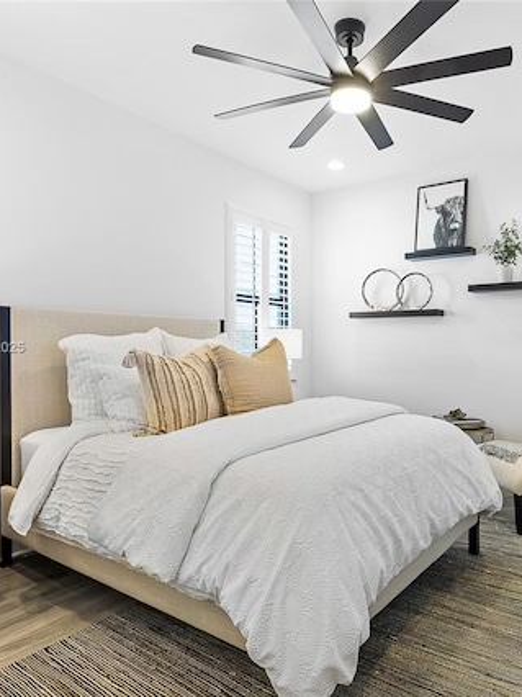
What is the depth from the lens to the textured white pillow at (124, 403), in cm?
273.6
